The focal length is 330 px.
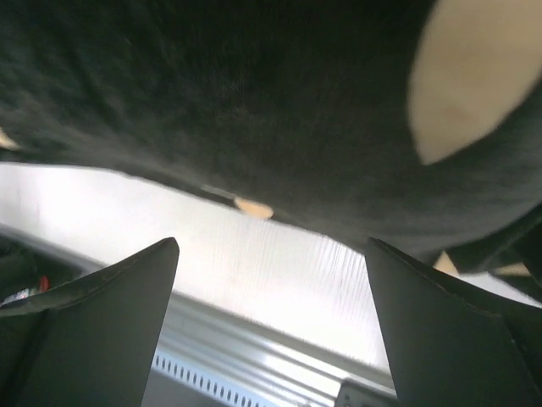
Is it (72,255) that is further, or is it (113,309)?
(72,255)

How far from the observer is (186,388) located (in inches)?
19.03

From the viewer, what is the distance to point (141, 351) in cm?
11.2

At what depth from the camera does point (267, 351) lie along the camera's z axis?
0.42m

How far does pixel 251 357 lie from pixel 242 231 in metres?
0.17

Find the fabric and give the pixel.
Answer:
[254, 110]

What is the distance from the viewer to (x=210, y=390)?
0.47 m

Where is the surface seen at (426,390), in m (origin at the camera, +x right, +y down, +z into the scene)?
(0.043, 0.051, 0.092)

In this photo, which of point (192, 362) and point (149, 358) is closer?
point (149, 358)

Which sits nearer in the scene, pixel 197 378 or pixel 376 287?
pixel 376 287

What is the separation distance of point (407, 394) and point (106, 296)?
0.10m

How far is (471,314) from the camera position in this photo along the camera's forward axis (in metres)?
0.07

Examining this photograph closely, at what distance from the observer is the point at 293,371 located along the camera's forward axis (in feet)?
1.37

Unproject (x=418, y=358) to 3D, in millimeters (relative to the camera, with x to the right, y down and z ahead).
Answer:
(43, 44, 96)

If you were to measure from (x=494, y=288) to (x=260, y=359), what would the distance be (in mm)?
283

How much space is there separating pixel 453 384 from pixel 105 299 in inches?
3.54

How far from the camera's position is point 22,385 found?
0.06 m

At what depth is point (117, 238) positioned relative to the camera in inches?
18.25
